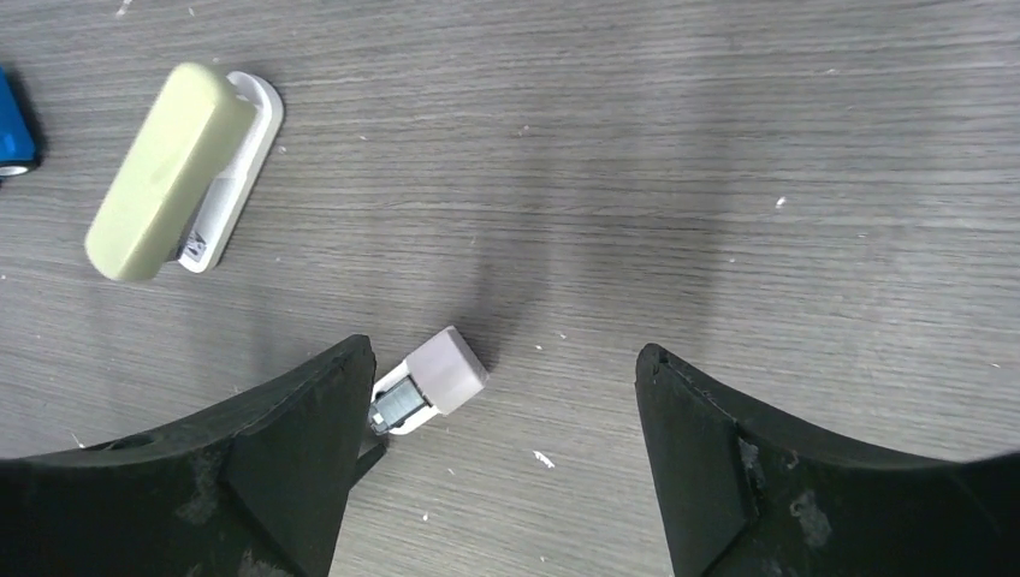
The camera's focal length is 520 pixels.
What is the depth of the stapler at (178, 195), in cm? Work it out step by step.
Real size ≈ 10.3 cm
Endpoints: (136, 280), (240, 73)
Apparent size = √((240 - 136)² + (280 - 73)²) = 232 px
Depth = focal length · real size / apparent size = 520 · 10.3 / 232 = 23.1 cm
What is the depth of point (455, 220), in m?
0.215
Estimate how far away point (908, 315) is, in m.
0.165
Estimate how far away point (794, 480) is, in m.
0.064
